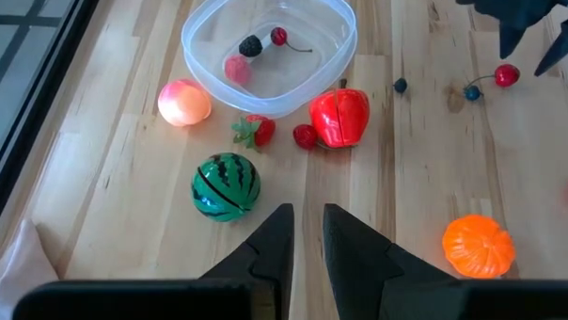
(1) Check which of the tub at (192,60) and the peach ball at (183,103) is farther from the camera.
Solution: The tub
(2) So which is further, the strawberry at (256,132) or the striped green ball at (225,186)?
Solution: The strawberry
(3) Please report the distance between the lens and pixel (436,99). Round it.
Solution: ~33 centimeters
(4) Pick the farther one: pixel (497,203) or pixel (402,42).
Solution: Pixel (402,42)
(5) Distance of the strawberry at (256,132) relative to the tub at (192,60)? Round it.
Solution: ~14 centimeters
